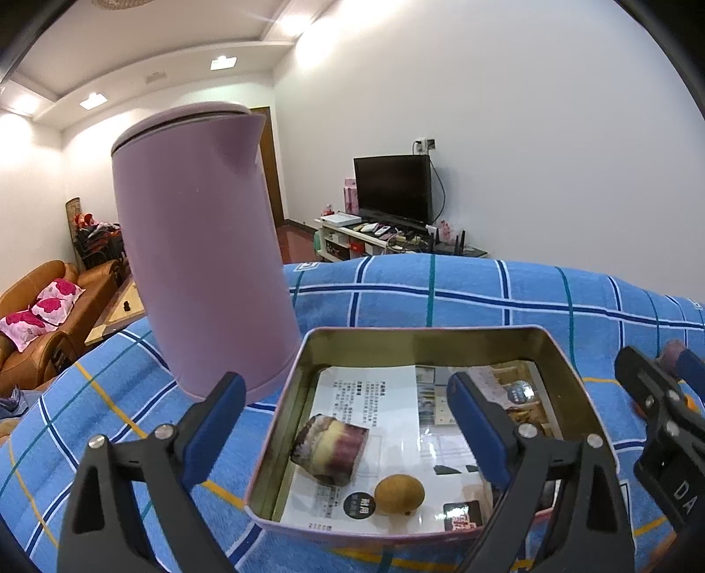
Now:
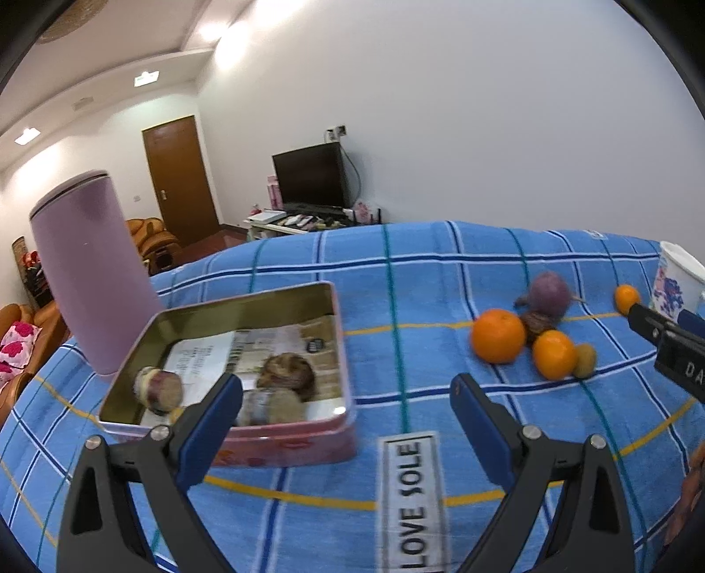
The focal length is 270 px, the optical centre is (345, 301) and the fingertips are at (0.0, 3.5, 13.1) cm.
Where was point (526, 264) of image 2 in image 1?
[659, 328]
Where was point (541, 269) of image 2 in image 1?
[668, 335]
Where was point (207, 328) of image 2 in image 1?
[374, 356]
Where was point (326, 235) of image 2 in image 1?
[506, 267]
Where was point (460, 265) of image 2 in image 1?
[619, 322]
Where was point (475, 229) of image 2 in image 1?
[627, 288]
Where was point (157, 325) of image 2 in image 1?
[309, 345]
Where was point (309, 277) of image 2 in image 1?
[500, 312]
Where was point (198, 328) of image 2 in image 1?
[359, 355]
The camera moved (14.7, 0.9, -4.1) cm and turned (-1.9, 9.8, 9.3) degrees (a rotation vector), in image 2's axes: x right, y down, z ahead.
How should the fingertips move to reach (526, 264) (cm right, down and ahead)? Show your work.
Same point in image 1: (659, 328)
Lens distortion: too large to triangulate
Estimated depth ≈ 25.2 cm
Right of the camera ≈ 20.4 cm
Down from the camera ≈ -4.2 cm
From the fingertips = (right, down, depth) - fingertips = (20.4, -4.2, 25.2) - (0.0, 3.5, 13.1) = (20.4, -7.7, 12.1) cm
Between the fingers? no
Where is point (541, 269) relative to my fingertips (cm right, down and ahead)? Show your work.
Same point in image 1: (668, 335)
Lens distortion: too large to triangulate
Estimated depth ≈ 24.5 cm
Right of the camera ≈ 22.2 cm
Down from the camera ≈ -3.7 cm
From the fingertips = (right, down, depth) - fingertips = (22.2, -3.7, 24.5) - (0.0, 3.5, 13.1) = (22.2, -7.2, 11.4) cm
Between the fingers? no
